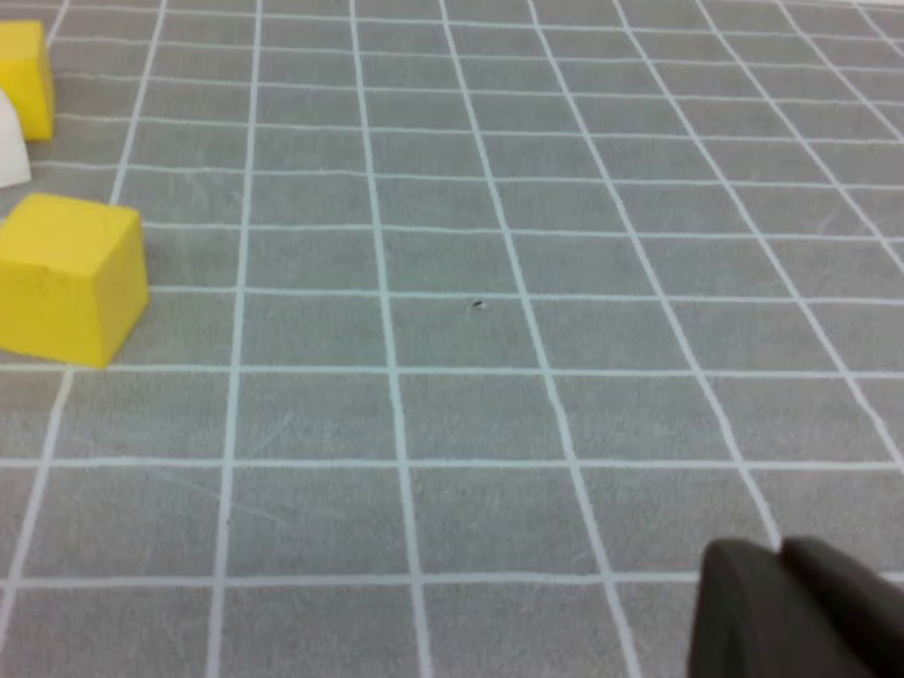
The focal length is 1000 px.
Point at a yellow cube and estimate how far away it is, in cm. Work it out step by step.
Pixel: (63, 264)
Opposite edges: (48, 359), (74, 199)
Size in the image = √((74 − 48)² + (359 − 199)²) = 162 px
Real size ≈ 4.9 cm
Depth = focal length × real size ÷ size in the image = 1000 × 4.9 ÷ 162 = 30.2 cm
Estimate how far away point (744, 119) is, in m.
0.461
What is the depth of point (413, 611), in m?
0.244
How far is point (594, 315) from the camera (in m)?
0.339
